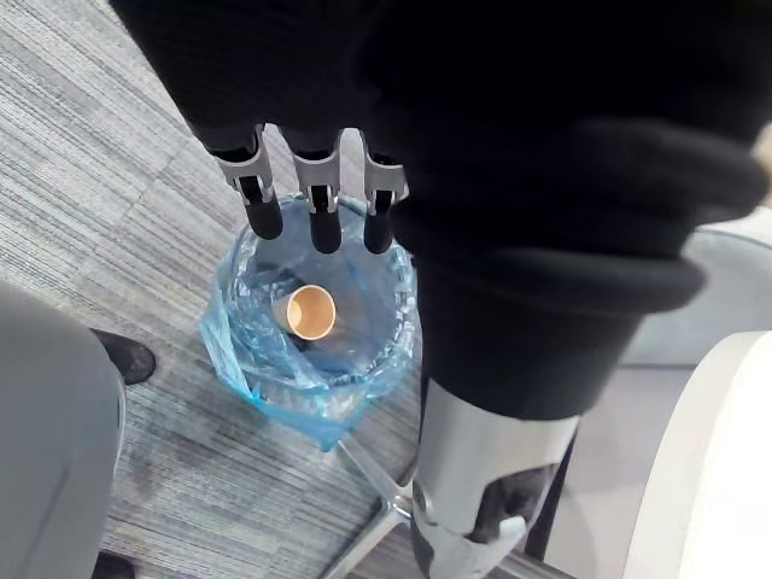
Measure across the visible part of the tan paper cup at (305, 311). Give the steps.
Real size ≈ 8.0 cm
Edges: (294, 292), (320, 338)
Size in pixels = √((320 − 294)² + (338 − 292)²) = 53 px
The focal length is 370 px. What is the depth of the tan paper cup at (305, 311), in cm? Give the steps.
Depth = focal length × real size ÷ size in pixels = 370 × 8.0 ÷ 53 = 55.8 cm
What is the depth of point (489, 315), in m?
0.06
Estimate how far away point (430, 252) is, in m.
0.07
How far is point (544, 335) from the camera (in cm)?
6.1
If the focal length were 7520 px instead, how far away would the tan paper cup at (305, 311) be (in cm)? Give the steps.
Depth = focal length × real size ÷ size in pixels = 7520 × 8.0 ÷ 53 = 1135.1 cm
